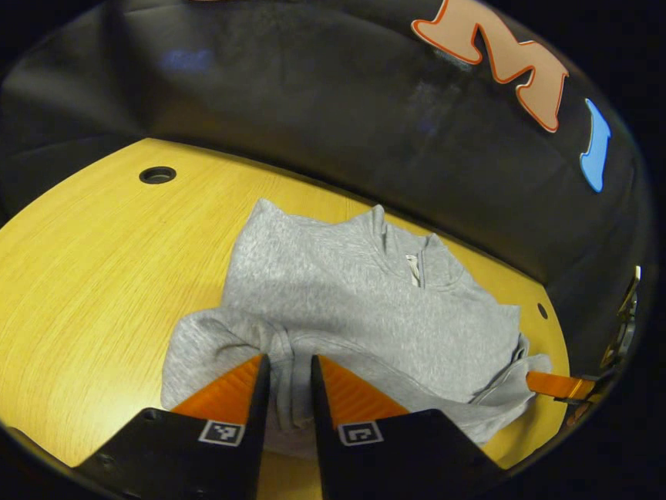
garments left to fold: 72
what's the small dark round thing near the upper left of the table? a cable hole with a black rim
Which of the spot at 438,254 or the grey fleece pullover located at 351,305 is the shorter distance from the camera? The grey fleece pullover located at 351,305.
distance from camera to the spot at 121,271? 5.8 in.
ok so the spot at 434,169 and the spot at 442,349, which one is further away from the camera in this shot The spot at 434,169.
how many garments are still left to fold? 72 garments
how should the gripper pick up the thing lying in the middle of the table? pinch a fold of the fabric gently and lift slowly so it doesn't slip or snag.
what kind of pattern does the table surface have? light wood grain
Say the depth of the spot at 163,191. 9.8 in.
